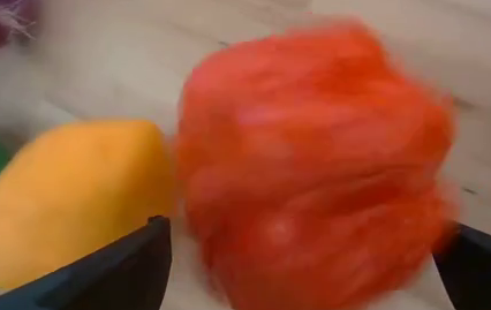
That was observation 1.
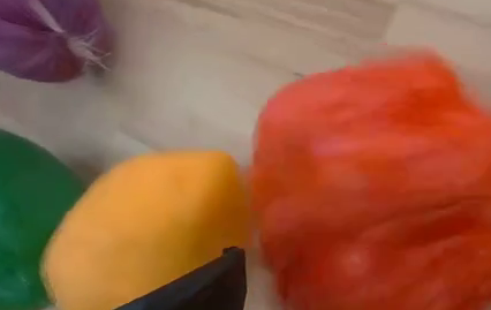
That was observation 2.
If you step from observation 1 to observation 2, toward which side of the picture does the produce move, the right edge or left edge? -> right edge
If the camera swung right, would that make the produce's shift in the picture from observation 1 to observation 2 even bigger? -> no
